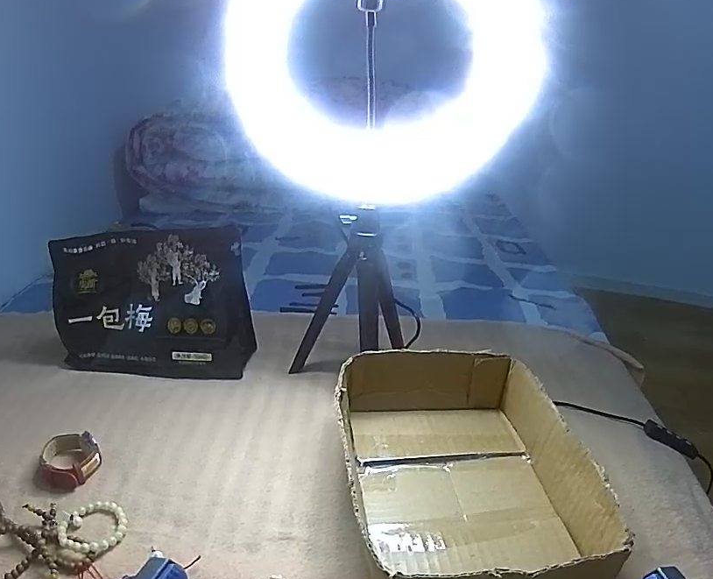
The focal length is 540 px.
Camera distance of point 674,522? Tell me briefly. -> The camera sees point 674,522 at a depth of 0.378 m.
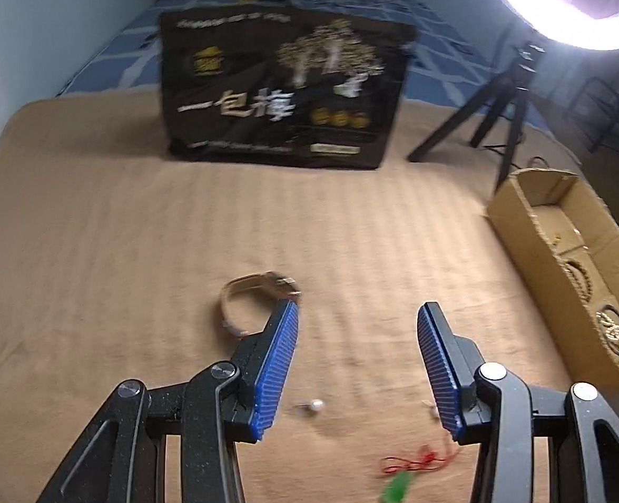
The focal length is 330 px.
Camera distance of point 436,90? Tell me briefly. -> The camera sees point 436,90 at a depth of 0.523 m.
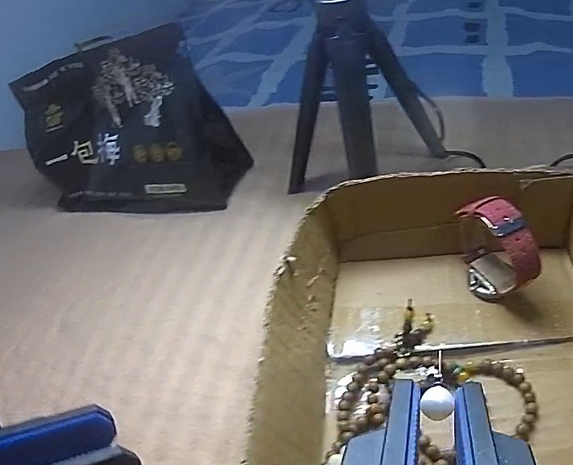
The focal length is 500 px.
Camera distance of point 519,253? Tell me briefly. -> The camera sees point 519,253 at a depth of 0.238 m.
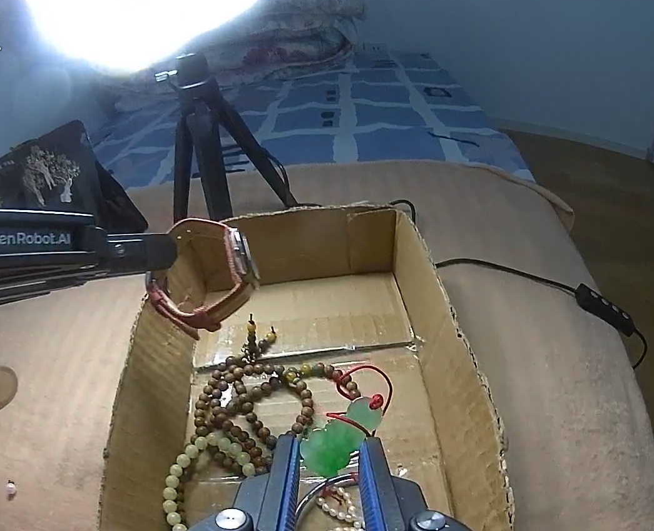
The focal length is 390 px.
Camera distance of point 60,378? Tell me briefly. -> The camera sees point 60,378 at a depth of 0.265 m.
